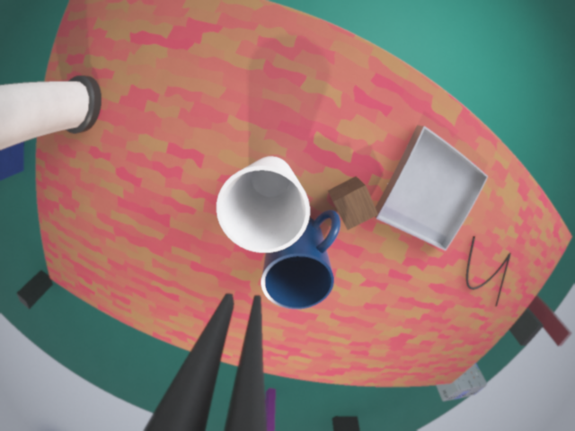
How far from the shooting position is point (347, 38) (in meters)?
0.235

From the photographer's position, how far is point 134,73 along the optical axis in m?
0.244

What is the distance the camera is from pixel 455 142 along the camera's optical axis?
0.283 meters

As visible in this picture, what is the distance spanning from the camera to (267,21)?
228mm

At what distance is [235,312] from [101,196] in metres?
0.303

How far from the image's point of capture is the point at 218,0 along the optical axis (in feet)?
0.695

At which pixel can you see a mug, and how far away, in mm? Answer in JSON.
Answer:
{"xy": [302, 272], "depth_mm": 325}

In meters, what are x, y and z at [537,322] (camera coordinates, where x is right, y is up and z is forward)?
(2.060, -0.884, 1.098)

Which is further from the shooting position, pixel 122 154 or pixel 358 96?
pixel 122 154

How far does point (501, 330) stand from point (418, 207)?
0.616m

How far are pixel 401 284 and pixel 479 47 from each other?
4.741 ft

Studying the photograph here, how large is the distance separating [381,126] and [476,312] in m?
0.507

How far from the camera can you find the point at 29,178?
1.101 m

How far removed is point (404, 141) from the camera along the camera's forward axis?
0.286m

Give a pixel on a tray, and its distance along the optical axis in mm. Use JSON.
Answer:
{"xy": [430, 189], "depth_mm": 309}

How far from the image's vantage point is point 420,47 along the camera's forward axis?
2.866 feet

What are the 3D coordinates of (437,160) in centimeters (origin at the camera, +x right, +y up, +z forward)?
(20.9, 7.7, 29.2)

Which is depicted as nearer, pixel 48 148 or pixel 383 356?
pixel 48 148

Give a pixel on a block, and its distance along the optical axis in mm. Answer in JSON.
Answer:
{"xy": [353, 202], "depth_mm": 276}

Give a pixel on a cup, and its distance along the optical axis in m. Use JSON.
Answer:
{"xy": [263, 206], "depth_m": 0.287}

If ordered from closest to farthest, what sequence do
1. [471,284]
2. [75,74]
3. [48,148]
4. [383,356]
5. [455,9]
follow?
[75,74], [48,148], [471,284], [383,356], [455,9]
